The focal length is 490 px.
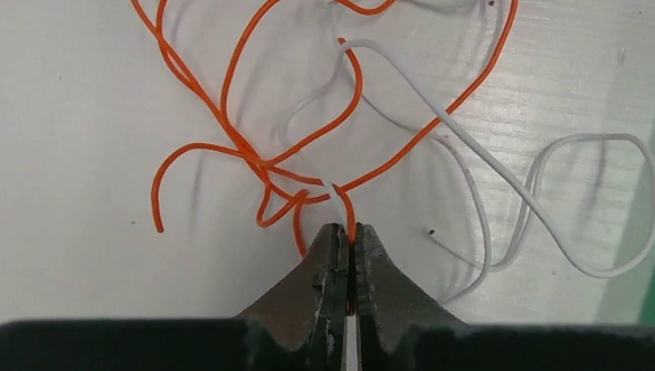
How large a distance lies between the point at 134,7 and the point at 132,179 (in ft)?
0.20

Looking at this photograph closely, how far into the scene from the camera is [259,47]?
0.532 feet

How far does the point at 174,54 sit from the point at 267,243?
0.07 m

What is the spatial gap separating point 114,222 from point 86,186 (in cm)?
1.7

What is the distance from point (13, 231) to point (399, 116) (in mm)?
147

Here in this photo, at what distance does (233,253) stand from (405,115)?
0.07 m

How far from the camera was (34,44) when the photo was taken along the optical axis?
18.0 cm

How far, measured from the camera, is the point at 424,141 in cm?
15.3

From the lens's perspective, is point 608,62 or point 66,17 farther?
point 66,17

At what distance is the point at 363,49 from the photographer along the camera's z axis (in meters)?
0.15

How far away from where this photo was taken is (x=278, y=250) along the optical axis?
164 millimetres

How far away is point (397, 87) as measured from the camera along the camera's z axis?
0.15m

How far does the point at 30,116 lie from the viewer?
181mm

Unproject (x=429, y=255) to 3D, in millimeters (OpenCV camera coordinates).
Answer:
(33, 22, 154)

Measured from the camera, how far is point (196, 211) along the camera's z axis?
6.69 inches

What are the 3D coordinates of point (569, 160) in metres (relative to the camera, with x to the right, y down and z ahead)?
(0.074, -0.008, 0.144)

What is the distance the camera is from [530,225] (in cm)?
14.8

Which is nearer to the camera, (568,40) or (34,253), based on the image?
(568,40)

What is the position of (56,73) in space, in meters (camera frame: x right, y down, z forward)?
(-0.097, -0.040, 0.178)

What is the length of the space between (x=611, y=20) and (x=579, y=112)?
0.03 metres
